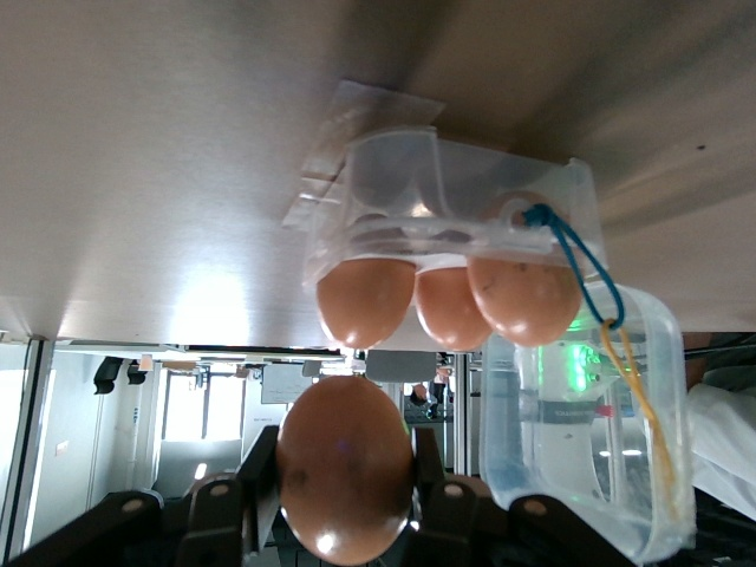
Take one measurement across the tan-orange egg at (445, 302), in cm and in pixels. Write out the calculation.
Physical size ≈ 3.8 cm
Endpoints: (432, 270), (466, 349)
Size in the image = √((466 - 432)² + (349 - 270)²) = 86 px
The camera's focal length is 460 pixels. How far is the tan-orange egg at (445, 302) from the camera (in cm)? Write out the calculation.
Distance from the camera = focal length · physical size / size in the image = 460 · 3.8 / 86 = 20.3 cm
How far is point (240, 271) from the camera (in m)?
0.34
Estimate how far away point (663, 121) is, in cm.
13.1
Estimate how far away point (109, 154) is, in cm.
15.8
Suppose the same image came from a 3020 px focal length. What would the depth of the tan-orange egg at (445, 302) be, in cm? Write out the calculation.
Distance from the camera = focal length · physical size / size in the image = 3020 · 3.8 / 86 = 133.4 cm
